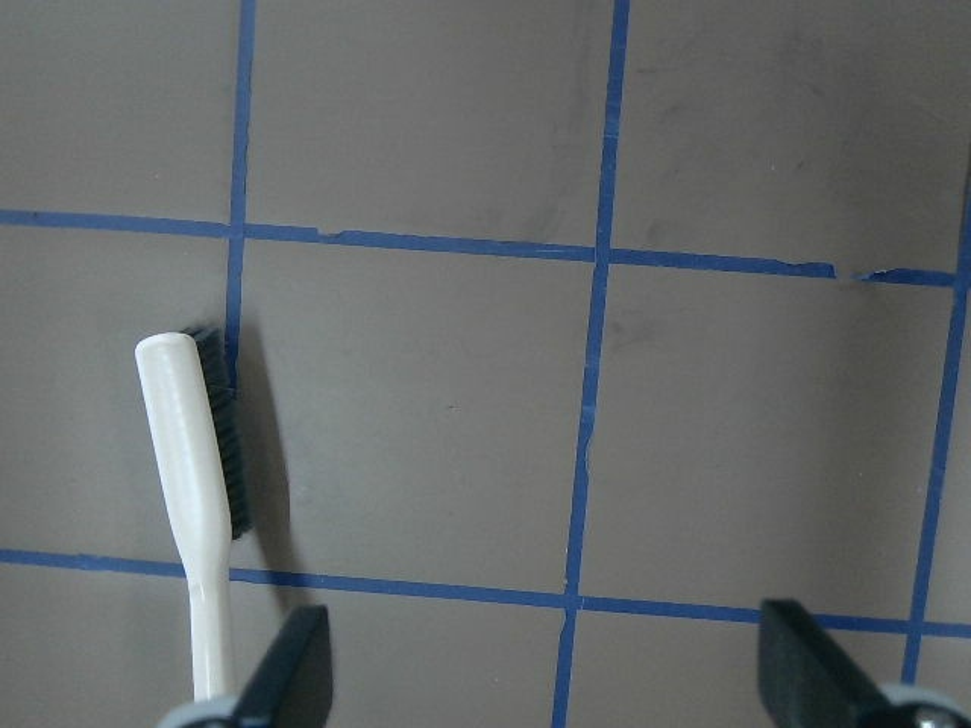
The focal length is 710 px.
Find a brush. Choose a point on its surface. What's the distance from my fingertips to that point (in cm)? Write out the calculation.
Where the fingertips would meet: pixel (541, 619), depth ≈ 16.0 cm
Brush: pixel (184, 378), depth ≈ 42.5 cm
Ahead = object depth − fingertip depth = 42.5 − 16.0 = 26.5 cm
Right of the fingertips ≈ -19.5 cm
Down from the fingertips ≈ -5.0 cm
Total distance = √(ahead² + right² + down²) = √(26.5² + (-19.5)² + (-5.0)²) = 33.3 cm
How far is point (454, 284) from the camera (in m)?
0.471
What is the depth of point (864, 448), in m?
0.473
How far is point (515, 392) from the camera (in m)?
0.476
